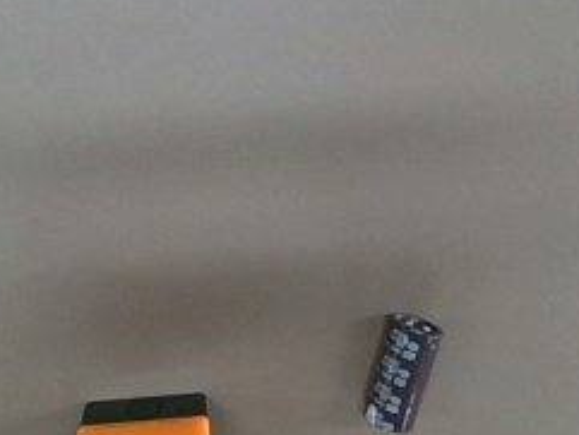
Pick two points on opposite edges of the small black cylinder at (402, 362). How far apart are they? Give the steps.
True size ≈ 6.8 cm
Edge pixels: (381, 429), (418, 317)
Apparent size = sqrt((418 - 381)^2 + (429 - 317)^2) = 118 px
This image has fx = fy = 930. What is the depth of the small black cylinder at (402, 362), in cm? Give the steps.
Depth = focal length * true size / apparent size = 930 * 6.8 / 118 = 53.6 cm
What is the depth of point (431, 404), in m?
0.552
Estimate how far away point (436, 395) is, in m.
0.552
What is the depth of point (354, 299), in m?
0.536
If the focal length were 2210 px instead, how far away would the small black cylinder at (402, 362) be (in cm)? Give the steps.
Depth = focal length * true size / apparent size = 2210 * 6.8 / 118 = 127.4 cm
